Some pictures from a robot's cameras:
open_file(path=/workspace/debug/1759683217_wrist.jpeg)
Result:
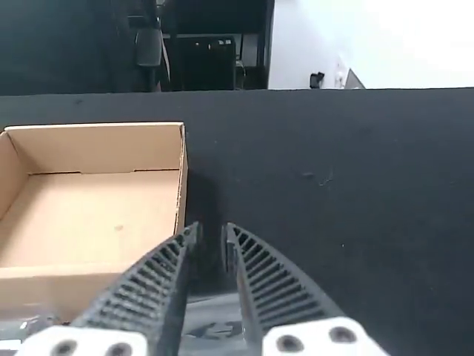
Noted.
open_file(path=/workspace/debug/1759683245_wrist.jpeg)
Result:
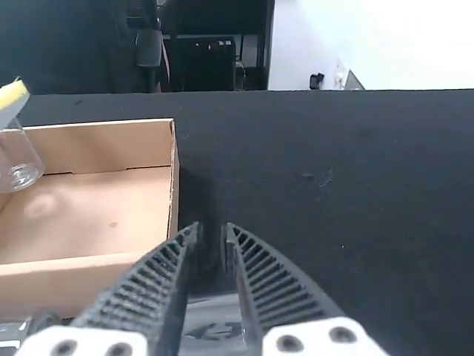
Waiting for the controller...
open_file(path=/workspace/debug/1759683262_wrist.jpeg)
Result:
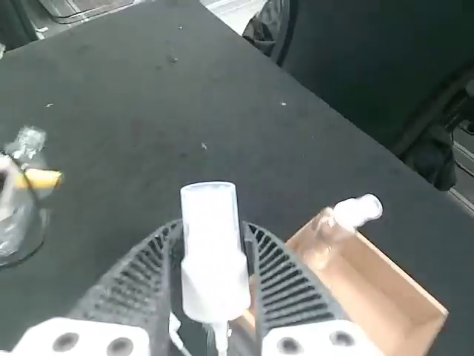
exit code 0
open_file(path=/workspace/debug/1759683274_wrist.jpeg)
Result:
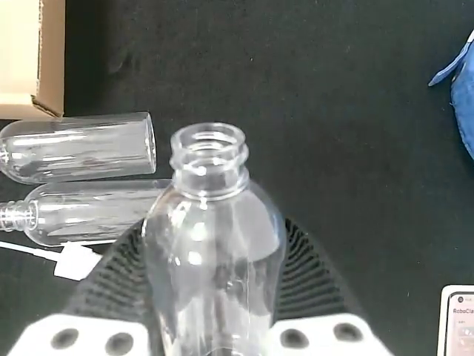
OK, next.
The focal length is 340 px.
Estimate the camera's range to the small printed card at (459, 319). 28.9 cm
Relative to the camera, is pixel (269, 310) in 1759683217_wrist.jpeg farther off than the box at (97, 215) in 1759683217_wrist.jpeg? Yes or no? No
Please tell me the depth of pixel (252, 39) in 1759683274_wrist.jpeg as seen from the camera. 25.9 cm
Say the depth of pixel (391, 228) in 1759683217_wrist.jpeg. 25.8 cm
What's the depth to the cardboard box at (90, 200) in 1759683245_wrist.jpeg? 30.4 cm
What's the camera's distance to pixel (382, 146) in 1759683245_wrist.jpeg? 33.6 cm
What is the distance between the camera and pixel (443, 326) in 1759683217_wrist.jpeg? 20.2 cm
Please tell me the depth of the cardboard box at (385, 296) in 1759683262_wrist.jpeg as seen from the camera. 37.2 cm
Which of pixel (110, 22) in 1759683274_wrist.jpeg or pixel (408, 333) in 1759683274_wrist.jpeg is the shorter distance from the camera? Pixel (110, 22) in 1759683274_wrist.jpeg
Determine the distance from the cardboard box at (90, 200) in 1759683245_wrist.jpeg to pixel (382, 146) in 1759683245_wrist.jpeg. 28.5 cm
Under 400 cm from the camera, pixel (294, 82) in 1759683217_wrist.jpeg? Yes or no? Yes
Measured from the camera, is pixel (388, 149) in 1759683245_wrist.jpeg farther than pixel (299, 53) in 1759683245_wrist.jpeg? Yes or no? No
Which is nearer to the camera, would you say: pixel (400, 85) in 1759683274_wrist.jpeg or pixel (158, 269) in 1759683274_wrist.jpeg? Pixel (158, 269) in 1759683274_wrist.jpeg
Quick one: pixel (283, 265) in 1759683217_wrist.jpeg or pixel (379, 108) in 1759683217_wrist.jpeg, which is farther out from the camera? Pixel (379, 108) in 1759683217_wrist.jpeg
